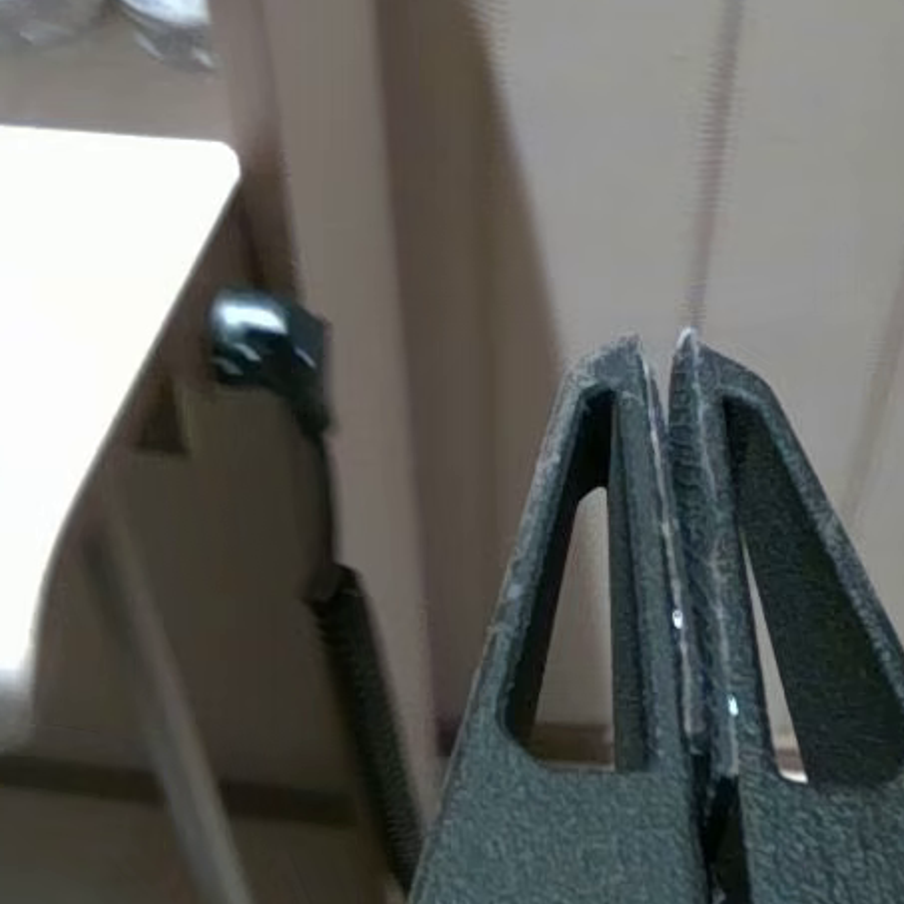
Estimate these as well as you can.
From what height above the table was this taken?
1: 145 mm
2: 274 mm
2
